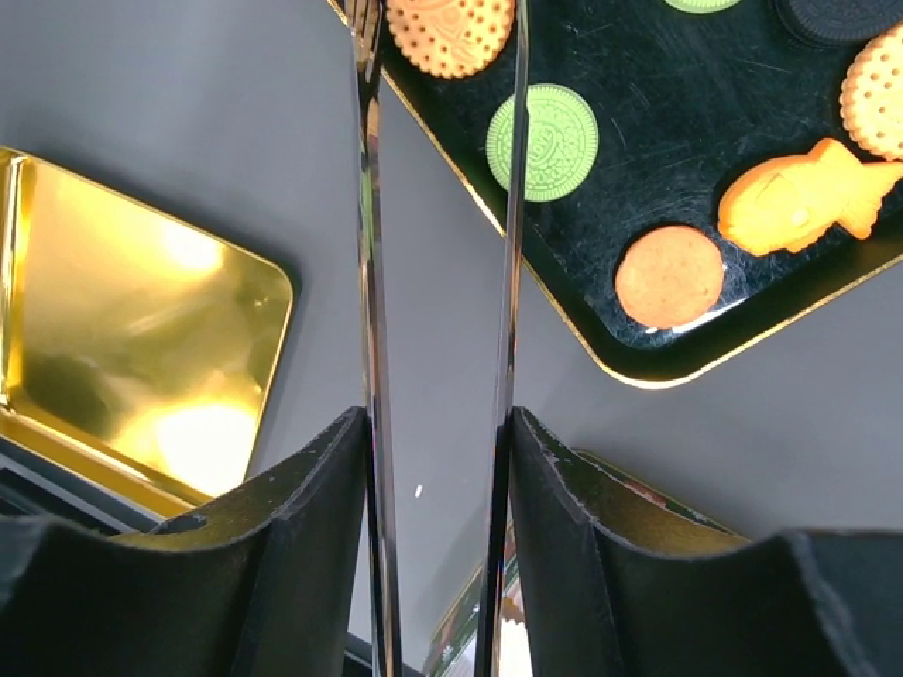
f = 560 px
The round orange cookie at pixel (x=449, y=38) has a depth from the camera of 21.2 cm.
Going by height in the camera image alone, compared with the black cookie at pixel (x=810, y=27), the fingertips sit lower.
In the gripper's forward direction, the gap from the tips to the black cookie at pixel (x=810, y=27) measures 12.4 cm.
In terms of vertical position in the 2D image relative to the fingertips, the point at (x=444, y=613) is further down.
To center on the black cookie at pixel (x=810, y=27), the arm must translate right.
